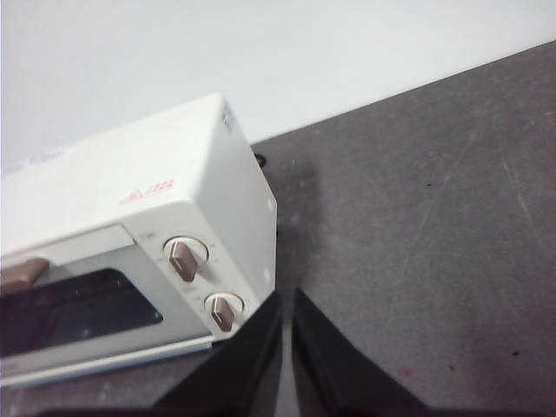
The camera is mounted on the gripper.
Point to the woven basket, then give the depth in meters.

I can't answer that: there isn't a woven basket in the photo.

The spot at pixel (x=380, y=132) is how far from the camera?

approximately 0.648 m

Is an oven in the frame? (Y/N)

Y

